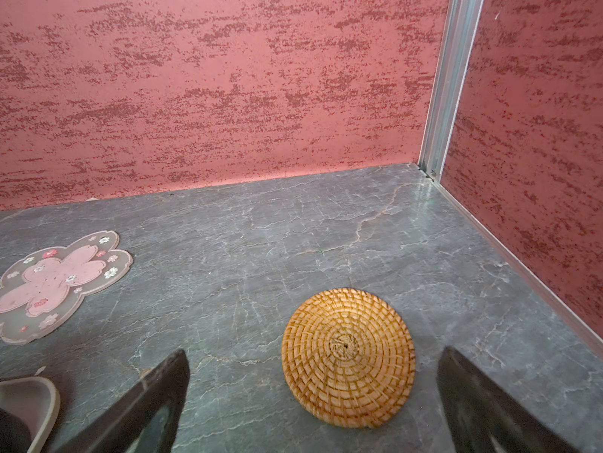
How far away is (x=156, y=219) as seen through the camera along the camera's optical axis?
383 mm

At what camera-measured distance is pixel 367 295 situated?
243mm

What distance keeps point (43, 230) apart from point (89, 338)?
0.251 m

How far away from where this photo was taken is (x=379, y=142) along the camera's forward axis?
0.464 metres

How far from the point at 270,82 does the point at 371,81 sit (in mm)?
161

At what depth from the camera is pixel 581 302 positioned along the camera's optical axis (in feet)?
0.851

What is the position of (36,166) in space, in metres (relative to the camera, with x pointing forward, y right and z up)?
(0.435, -0.442, 0.094)

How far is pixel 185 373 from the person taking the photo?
0.321 ft

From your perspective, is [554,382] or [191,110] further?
[191,110]

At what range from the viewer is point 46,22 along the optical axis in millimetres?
329

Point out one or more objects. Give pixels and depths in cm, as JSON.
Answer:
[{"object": "wicker disc", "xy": [346, 357], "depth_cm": 20.2}]

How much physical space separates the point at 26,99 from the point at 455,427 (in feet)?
1.920

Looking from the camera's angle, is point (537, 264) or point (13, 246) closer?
point (537, 264)

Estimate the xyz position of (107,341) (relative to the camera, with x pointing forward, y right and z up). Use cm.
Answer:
(23.7, -17.5, -9.7)

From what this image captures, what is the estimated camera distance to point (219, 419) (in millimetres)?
183

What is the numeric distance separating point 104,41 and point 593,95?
562mm

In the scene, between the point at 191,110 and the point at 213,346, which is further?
the point at 191,110

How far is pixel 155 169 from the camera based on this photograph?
0.453 m
